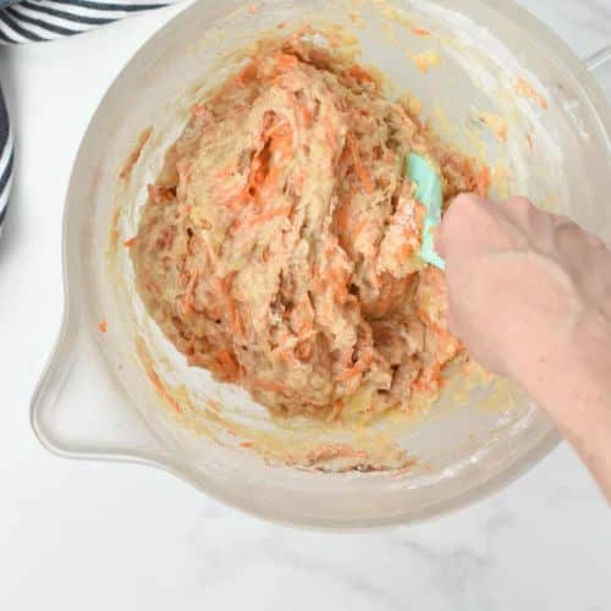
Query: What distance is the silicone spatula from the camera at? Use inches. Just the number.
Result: 26.7
